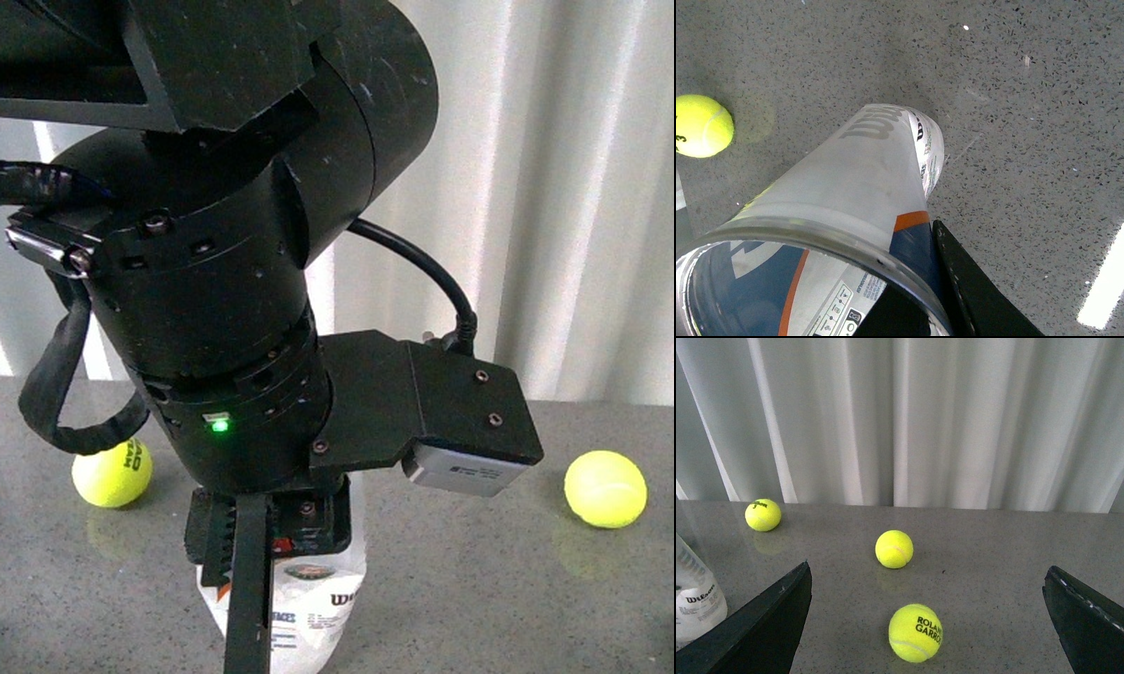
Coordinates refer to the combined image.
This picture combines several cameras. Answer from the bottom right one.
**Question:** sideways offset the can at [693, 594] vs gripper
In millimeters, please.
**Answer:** 266 mm to the left

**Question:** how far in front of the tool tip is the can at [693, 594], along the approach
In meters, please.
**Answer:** 0.167 m

